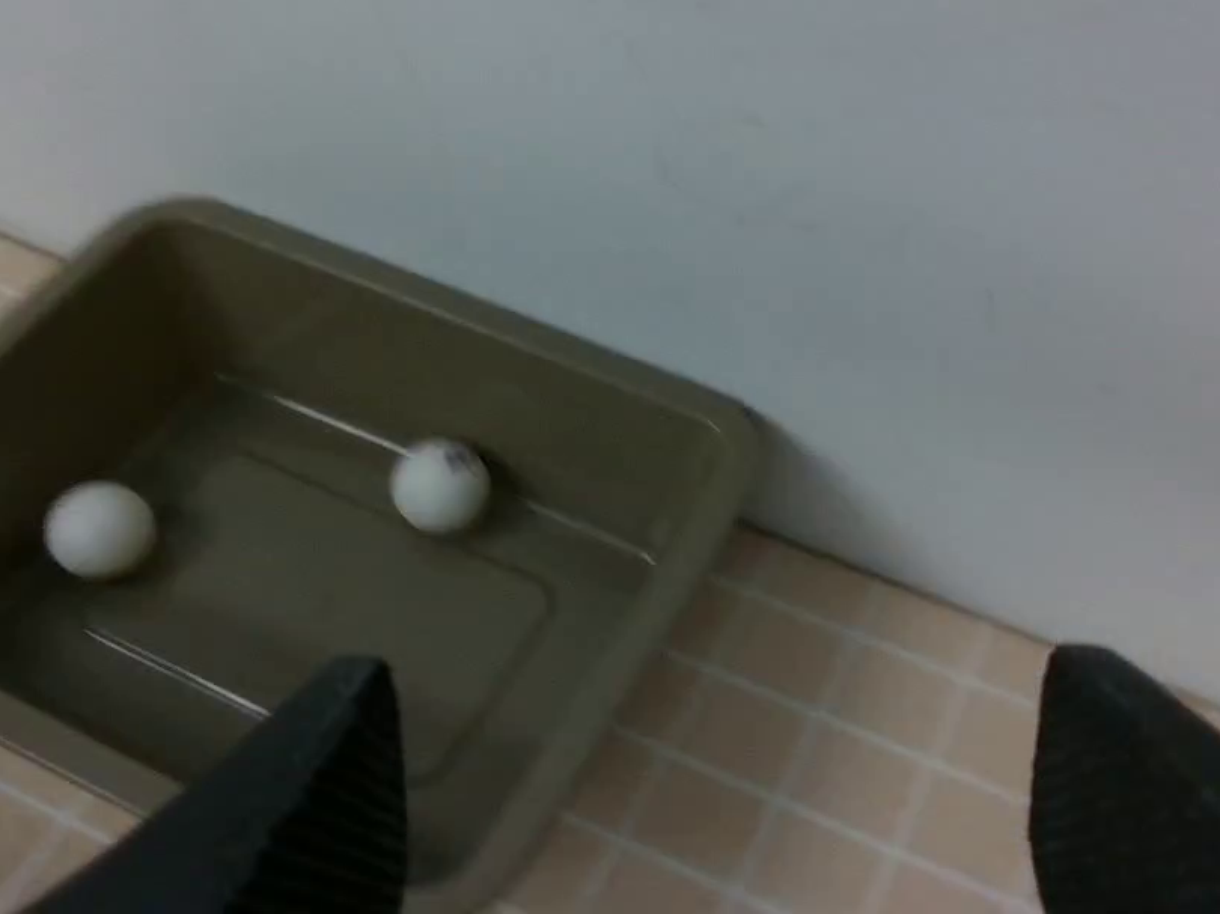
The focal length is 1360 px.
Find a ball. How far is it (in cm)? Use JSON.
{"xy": [95, 520], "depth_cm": 54.9}
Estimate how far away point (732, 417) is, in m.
0.519
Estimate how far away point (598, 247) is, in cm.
49.7
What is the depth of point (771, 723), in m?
0.542
